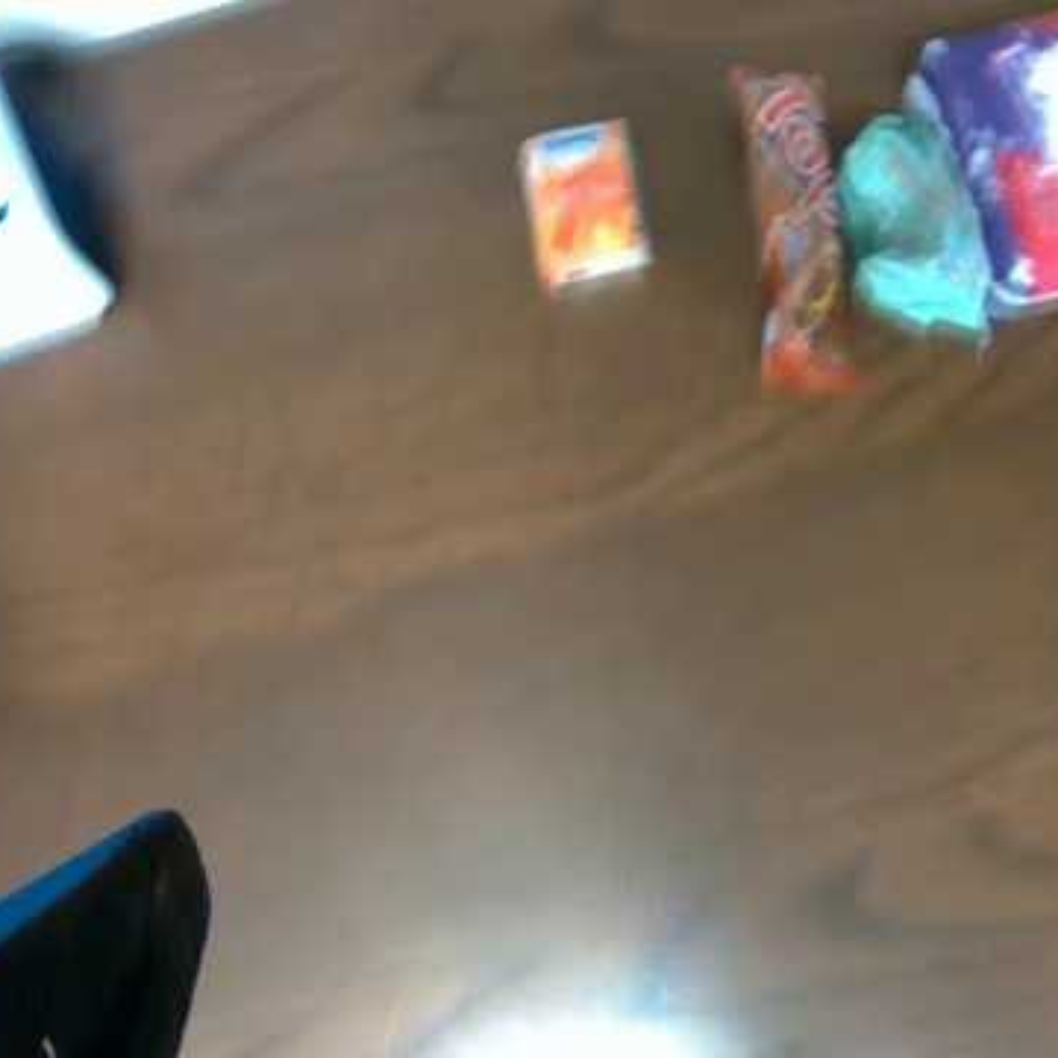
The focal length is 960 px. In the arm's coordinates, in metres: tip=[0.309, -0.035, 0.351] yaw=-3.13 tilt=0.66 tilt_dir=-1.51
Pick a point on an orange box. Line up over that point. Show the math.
Orange box: at (571, 160)
Where the gripper would land: (690, 779)
Error right in the picture ≈ -0.061 m
Error up in the picture ≈ 0.301 m
Picture right, in the arm's axes = (cos(yaw), sin(yaw)) = (cos(-3.13), sin(-3.13)) = (-1.000, -0.012)
Picture up, in the arm's axes = (-sin(yaw), cos(yaw)) = (0.012, -1.000)
Move = error right × picture right + error up × picture up = -0.061 × (-1.000, -0.012) + 0.301 × (0.012, -1.000) = (0.065, -0.300) m
Goal = tip + move = (0.309, -0.035) + (0.065, -0.300) = (0.374, -0.335) m
Distance to move = √(0.065² + (-0.300)²) = 0.307 m
Lined up before moving (within 0.02 m)? 0.307 ≥ 0.02, so no
